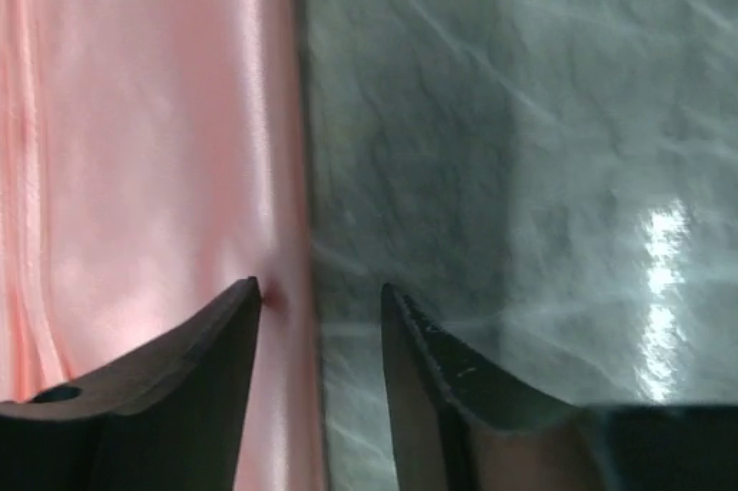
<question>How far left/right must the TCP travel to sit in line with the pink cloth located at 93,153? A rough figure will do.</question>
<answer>7 centimetres to the left.</answer>
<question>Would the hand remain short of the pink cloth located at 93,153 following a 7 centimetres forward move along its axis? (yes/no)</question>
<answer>no</answer>
